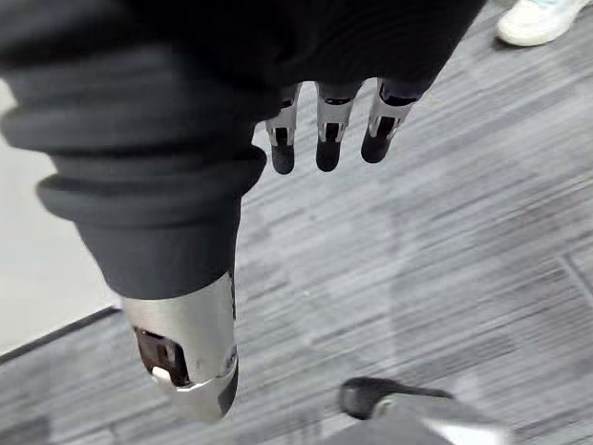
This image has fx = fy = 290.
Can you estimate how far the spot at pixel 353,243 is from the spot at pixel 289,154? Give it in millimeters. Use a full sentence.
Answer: Taking depth into account, the spot at pixel 289,154 and the spot at pixel 353,243 are 488 mm apart.
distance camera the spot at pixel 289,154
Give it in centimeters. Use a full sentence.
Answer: Looking through the camera, the spot at pixel 289,154 is about 17.3 cm away.
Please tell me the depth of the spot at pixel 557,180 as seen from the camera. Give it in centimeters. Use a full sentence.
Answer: The camera is separated from the spot at pixel 557,180 by 58.9 cm.
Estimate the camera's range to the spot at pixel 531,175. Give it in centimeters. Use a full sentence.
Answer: The estimated depth of the spot at pixel 531,175 from the camera is 60.5 cm.
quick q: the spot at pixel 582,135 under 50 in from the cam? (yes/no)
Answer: Yes.
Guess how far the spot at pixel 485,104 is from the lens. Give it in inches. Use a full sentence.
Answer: The spot at pixel 485,104 is at a depth of 27.3 in.
